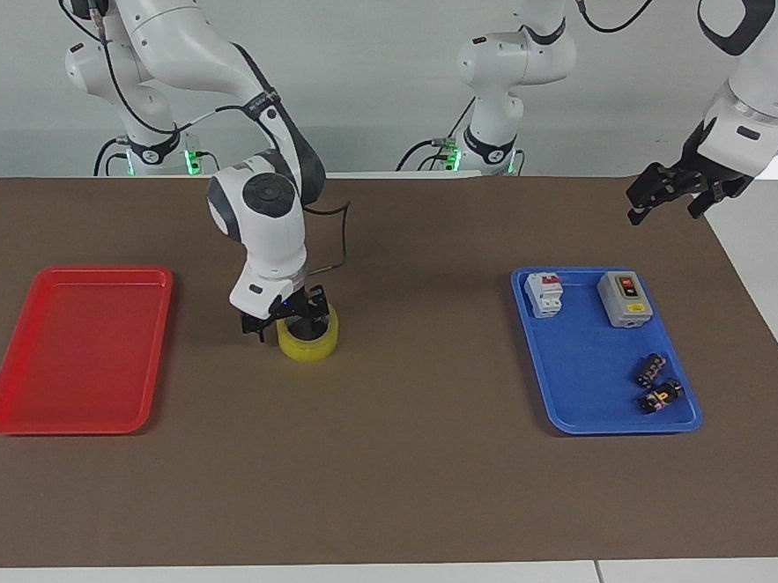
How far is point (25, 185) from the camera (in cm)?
121.1
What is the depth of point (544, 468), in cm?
86.8
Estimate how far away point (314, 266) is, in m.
1.098
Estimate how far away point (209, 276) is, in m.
1.078
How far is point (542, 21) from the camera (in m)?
1.039
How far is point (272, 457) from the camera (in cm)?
87.0
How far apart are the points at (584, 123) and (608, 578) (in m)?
1.618
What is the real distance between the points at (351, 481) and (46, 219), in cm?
83.5
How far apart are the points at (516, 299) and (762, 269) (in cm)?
55.2
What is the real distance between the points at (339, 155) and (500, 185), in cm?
89.2
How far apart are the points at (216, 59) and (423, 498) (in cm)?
71.7
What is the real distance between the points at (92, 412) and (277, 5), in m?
1.222
